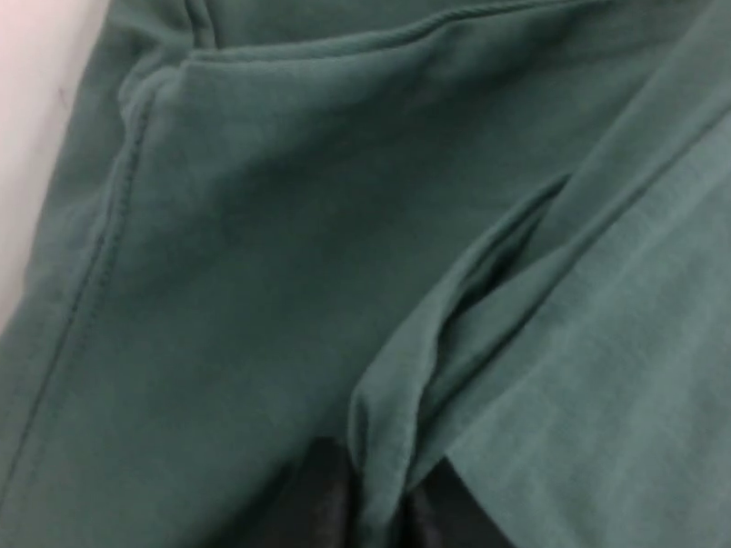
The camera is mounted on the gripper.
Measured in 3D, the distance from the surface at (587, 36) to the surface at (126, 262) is 0.09 metres.
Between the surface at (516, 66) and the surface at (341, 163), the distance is 0.04 metres.
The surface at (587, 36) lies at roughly 0.16 metres from the camera.
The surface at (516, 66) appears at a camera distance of 0.15 metres.
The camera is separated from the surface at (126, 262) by 0.15 metres.
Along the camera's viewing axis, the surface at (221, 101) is 0.15 metres out.
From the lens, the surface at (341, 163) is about 0.15 metres away.
